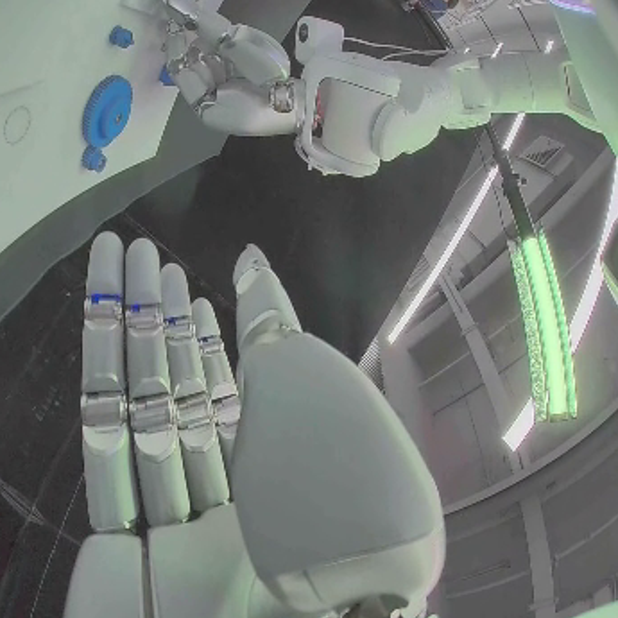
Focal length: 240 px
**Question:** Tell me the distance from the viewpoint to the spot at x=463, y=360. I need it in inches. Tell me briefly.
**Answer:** Roughly 97 inches from the viewpoint.

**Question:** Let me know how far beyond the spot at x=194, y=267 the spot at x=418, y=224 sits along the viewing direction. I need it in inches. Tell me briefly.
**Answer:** About 13 inches.

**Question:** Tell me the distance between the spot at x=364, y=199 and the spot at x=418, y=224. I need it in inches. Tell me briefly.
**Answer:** About 15 inches apart.

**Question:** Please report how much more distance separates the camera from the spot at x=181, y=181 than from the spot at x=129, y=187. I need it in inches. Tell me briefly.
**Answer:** Looks like 22 inches.

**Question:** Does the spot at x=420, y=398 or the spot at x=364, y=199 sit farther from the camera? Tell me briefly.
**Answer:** It would be the spot at x=420, y=398.

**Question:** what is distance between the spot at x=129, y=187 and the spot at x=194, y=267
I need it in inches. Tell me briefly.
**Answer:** About 29 inches.

